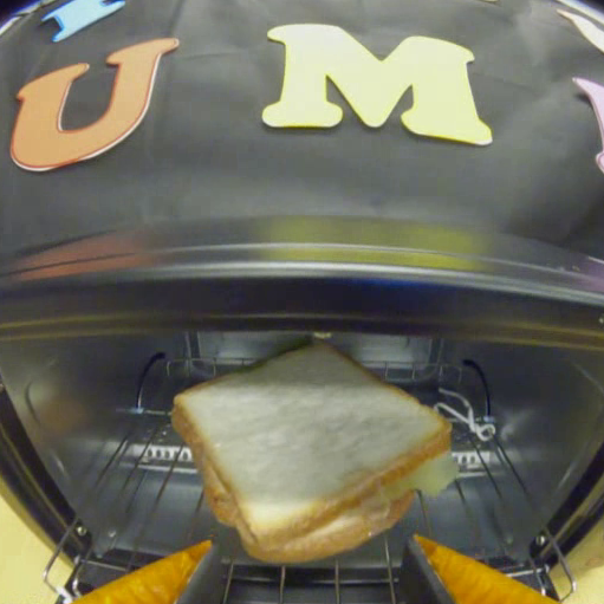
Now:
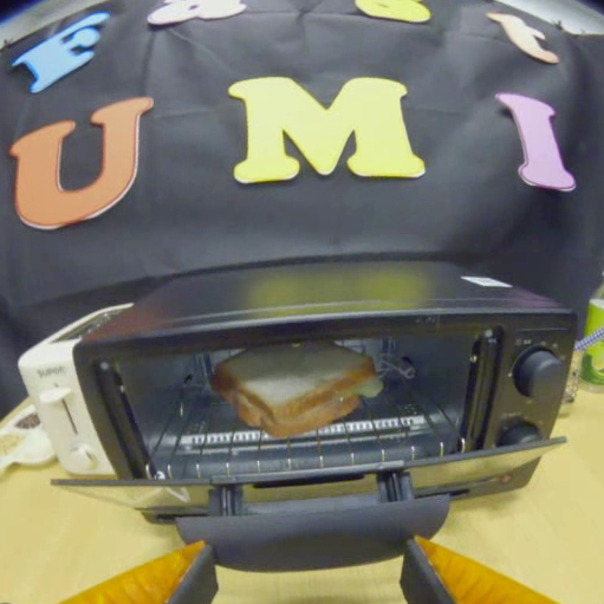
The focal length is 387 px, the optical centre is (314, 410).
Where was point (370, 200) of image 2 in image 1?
[423, 163]
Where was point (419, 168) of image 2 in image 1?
[484, 135]
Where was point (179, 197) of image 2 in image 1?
[192, 139]
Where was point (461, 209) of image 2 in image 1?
[529, 189]
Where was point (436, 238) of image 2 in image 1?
[497, 215]
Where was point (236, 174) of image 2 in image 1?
[265, 116]
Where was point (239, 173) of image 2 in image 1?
[268, 115]
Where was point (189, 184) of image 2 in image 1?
[206, 126]
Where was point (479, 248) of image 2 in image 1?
[544, 234]
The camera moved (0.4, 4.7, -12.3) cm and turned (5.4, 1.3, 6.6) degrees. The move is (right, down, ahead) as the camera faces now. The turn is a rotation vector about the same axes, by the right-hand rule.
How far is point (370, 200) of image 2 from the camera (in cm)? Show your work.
In image 1: (423, 163)
Lens distortion: too large to triangulate
Depth ~ 61.9 cm
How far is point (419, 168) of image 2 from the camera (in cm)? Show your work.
In image 1: (484, 135)
Lens distortion: too large to triangulate
Depth ~ 60.1 cm
